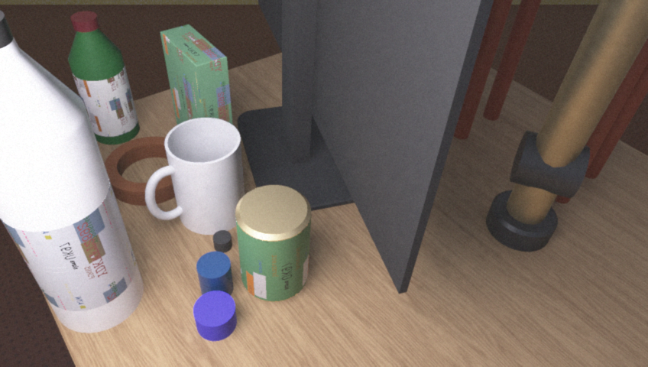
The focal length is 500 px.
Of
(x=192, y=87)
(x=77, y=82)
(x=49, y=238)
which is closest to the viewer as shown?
(x=49, y=238)

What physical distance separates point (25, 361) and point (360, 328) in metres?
1.209

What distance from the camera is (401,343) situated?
515 millimetres

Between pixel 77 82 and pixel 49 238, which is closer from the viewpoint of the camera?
pixel 49 238

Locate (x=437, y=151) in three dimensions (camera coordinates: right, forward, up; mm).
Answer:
(77, 340, 21)

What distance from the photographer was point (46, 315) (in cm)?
144.2

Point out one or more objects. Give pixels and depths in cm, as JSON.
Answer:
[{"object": "bottle", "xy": [102, 82], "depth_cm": 64.3}, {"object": "can", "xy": [273, 241], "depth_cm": 46.8}]

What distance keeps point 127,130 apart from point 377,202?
41.4 centimetres

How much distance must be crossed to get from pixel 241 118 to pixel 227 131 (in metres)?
0.176

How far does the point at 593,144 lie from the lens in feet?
1.988

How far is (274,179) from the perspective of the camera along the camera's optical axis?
0.665 metres

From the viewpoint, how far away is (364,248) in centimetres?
60.2

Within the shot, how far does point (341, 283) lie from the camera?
22.23 inches

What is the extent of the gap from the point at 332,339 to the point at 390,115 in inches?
9.61

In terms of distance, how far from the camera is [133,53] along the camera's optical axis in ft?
8.170

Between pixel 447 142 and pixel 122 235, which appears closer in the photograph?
pixel 447 142

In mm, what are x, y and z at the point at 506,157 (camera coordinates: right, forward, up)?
(268, 741, 39)

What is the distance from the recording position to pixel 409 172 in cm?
38.9
